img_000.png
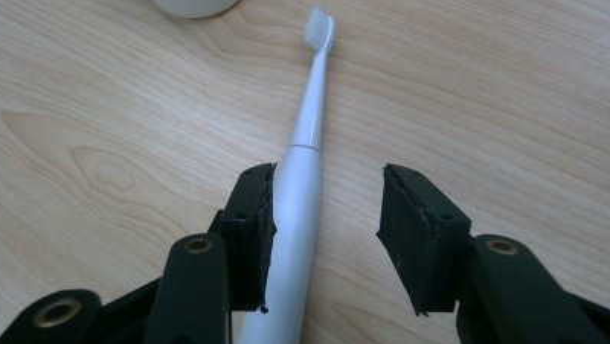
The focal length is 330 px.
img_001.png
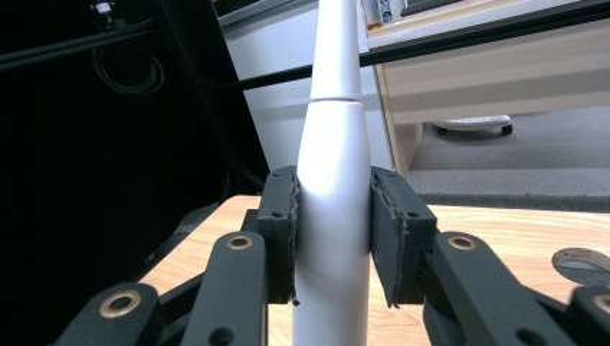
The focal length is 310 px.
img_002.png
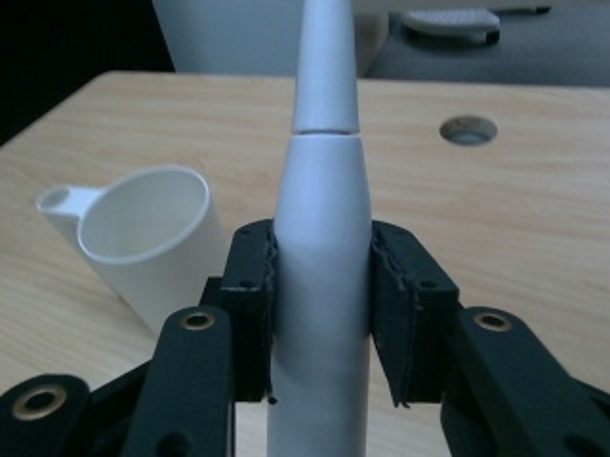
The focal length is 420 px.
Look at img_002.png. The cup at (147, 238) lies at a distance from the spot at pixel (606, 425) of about 25 cm.
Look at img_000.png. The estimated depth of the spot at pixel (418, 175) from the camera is 9 cm.
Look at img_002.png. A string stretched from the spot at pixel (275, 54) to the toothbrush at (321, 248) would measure 145 cm.
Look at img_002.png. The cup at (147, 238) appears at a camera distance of 26 cm.
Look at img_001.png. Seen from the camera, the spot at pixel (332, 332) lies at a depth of 10 cm.
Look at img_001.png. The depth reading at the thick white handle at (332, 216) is 9 cm.
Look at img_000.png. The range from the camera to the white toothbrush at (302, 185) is 15 cm.
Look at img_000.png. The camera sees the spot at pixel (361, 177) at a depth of 17 cm.
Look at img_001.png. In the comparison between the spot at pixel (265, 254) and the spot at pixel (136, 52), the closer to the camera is the spot at pixel (265, 254).
